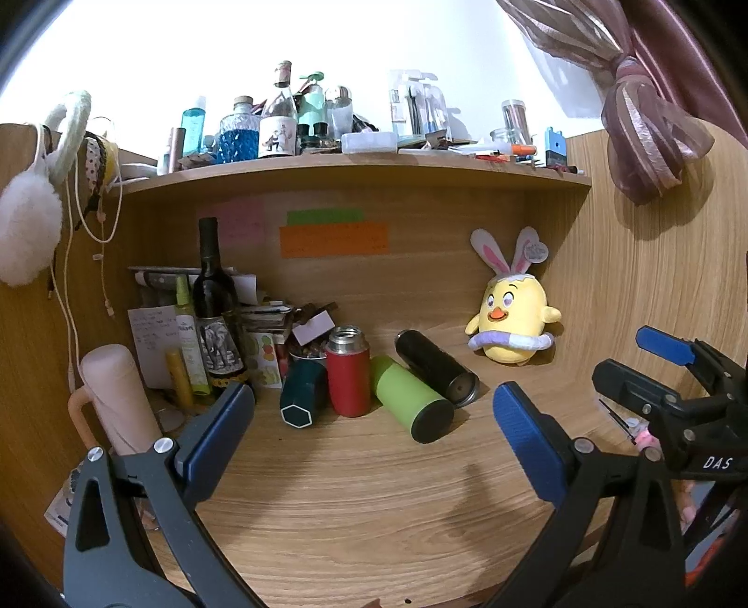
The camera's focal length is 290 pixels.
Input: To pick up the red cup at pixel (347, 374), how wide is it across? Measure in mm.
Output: 59
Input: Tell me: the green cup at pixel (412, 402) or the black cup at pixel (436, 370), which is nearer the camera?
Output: green cup
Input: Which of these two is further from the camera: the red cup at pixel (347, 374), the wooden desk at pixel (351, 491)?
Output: red cup
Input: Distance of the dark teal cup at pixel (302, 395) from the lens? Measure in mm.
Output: 365
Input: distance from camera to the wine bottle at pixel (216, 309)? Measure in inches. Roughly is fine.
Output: 14
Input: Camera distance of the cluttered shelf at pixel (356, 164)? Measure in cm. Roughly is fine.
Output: 31
